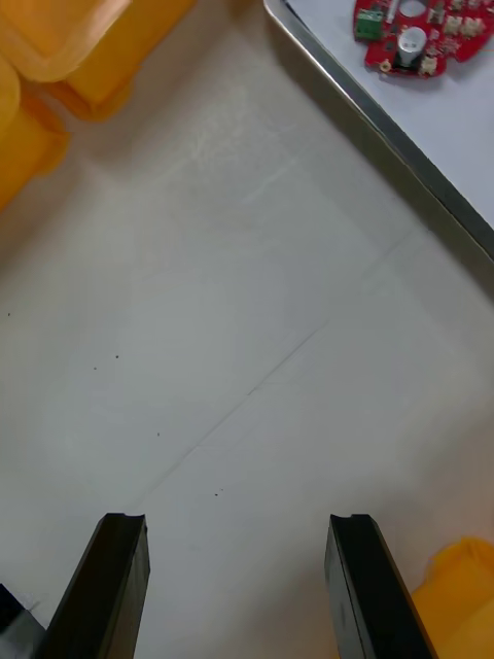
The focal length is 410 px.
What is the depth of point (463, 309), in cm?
27.2
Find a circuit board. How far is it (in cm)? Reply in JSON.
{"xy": [426, 44], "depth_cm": 26.2}
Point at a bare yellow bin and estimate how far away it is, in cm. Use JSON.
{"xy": [30, 138], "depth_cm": 27.3}
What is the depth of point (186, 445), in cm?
29.7
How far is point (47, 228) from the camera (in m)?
0.301
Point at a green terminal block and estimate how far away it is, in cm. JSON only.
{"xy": [369, 26], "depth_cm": 26.4}
